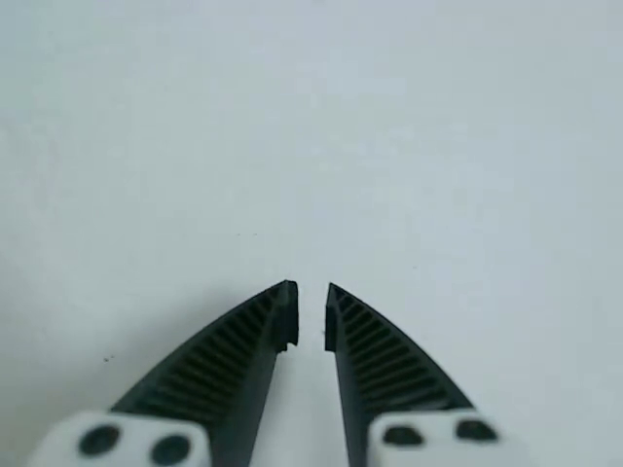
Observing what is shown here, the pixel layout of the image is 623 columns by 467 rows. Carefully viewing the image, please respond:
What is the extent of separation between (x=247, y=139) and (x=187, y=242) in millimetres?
43

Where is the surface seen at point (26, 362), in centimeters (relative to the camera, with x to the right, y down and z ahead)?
(-9.1, 4.0, 13.6)

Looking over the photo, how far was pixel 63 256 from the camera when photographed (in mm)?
143

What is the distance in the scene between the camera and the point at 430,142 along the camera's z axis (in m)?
0.170

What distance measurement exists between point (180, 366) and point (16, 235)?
3.50 inches

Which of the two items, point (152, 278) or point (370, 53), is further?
point (370, 53)

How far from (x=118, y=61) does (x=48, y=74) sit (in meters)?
0.024

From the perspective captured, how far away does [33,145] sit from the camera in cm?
14.8

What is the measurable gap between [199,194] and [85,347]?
6.1cm

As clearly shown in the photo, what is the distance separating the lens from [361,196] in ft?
0.531

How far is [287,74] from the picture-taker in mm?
167

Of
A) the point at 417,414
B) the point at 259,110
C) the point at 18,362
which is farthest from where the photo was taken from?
the point at 259,110

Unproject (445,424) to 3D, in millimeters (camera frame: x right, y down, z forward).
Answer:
(22, 33, 77)

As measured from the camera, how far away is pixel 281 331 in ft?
0.400

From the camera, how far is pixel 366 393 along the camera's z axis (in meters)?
0.089

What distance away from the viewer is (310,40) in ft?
0.560

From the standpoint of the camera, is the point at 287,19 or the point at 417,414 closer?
the point at 417,414

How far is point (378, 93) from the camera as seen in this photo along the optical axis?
171 millimetres

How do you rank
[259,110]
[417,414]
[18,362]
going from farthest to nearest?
[259,110], [18,362], [417,414]

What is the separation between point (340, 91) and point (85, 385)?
0.439ft

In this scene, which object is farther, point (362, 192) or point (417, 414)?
point (362, 192)

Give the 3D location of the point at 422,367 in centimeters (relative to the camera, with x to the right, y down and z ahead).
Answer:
(2.2, 2.9, 9.5)

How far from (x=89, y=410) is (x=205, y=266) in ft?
0.183
